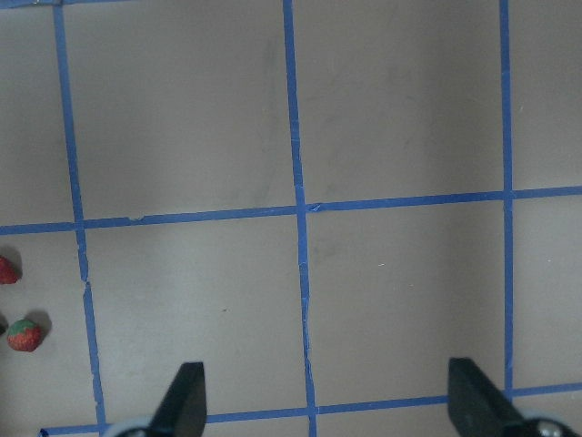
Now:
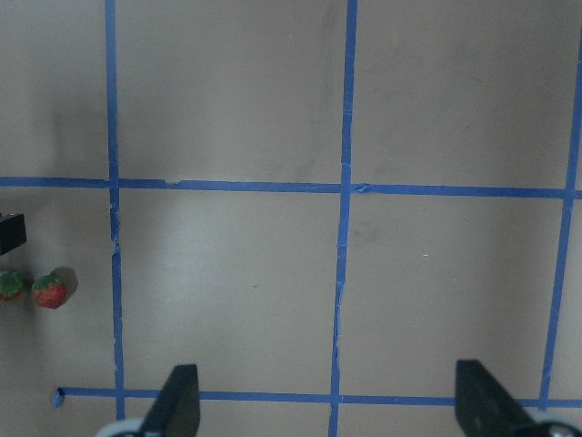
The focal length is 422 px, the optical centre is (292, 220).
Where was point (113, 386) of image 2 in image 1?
[95, 422]
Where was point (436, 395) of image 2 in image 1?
[408, 397]
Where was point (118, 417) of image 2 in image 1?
out of view
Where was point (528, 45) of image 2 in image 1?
[454, 63]
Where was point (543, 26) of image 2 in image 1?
[465, 45]
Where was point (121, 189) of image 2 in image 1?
[86, 230]
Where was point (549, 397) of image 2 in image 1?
[514, 387]
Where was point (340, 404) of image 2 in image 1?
[317, 415]
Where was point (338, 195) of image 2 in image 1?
[295, 216]
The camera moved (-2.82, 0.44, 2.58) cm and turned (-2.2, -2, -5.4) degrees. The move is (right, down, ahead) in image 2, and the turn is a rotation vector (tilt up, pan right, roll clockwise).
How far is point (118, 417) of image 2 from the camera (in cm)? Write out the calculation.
Match in image 1: out of view, so can't triangulate
Depth by eye ≈ 47.8 cm
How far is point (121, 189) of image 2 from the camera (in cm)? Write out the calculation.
Match in image 1: (86, 230)
Lens distortion: small
Without the rotation = (86, 230) rotated by (2.2, 2, 5.4) degrees = (105, 195)
Shift in x = 105 - 121 = -16 px
Pixels from centre = 105 - 292 = -187 px
Depth = (focal length × move right - pixels from centre × move ahead) / shift = (422 × (-2.82) - (-187) × 2.58) / (-16) = (-1190.04 - (-482.46)) / (-16) = -707.58 / (-16) = 44.2 cm
